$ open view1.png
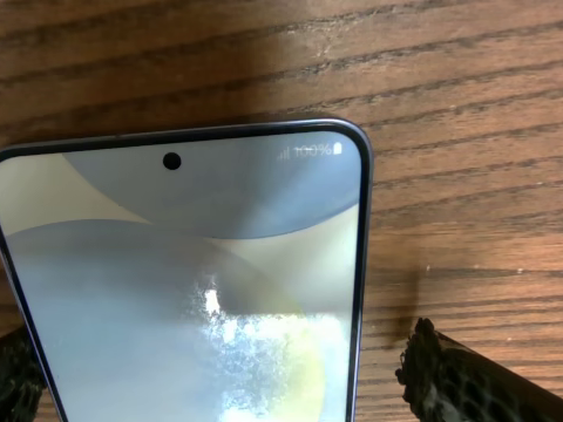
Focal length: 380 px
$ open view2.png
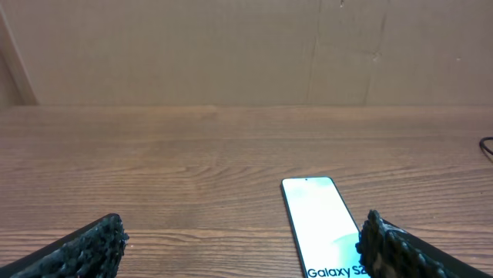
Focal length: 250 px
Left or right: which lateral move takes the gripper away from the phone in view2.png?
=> Left
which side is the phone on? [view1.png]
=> Left
